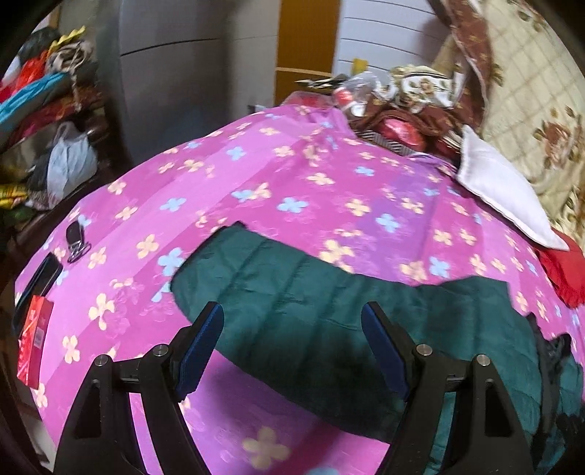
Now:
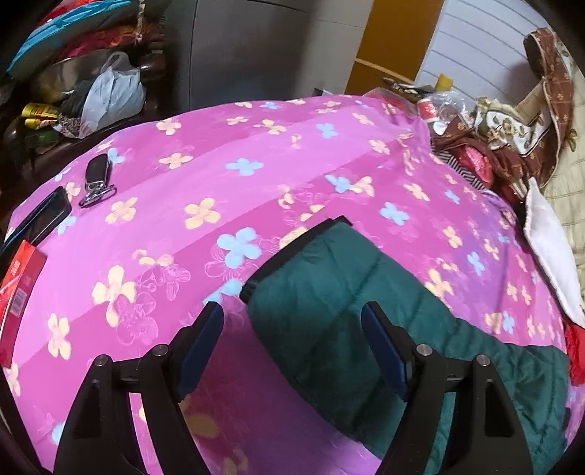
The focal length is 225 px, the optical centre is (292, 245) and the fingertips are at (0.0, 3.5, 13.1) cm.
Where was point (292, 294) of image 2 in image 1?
[195, 282]
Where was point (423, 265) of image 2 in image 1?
[319, 239]
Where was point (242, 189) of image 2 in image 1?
[172, 221]
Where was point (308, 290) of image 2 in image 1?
[205, 276]
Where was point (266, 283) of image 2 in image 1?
[179, 278]
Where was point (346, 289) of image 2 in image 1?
[232, 270]
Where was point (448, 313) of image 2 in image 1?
[341, 272]
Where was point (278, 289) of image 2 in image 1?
[186, 280]
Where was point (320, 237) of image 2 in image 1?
[213, 241]
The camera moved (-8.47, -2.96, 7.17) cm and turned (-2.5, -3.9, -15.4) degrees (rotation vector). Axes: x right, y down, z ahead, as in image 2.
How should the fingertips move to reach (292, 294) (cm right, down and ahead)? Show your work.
Match in image 1: (195, 282)
Lens distortion: too large to triangulate
Depth by eye ≈ 13.7 cm
Right of the camera = (x − centre x) × depth ÷ focal length = (292 − 292) × 13.7 ÷ 225 = 0.0 cm
Down from the camera = (y − centre y) × depth ÷ focal length = (294 − 245) × 13.7 ÷ 225 = 3.0 cm
Offset = (right, down, depth) − fingertips = (0.0, 3.0, 13.7) − (0.0, 3.5, 13.1) = (0.0, -0.5, 0.6) cm
Between the fingers? maybe
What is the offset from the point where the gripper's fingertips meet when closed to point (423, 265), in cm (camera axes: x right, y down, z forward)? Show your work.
Match in image 1: (319, 239)
Lens distortion: too large to triangulate
Depth by eye ≈ 21.2 cm
Right of the camera ≈ 14.0 cm
Down from the camera ≈ 2.2 cm
Offset = (right, down, depth) − fingertips = (14.0, 2.2, 21.2) − (0.0, 3.5, 13.1) = (14.0, -1.3, 8.1) cm
Between the fingers? no
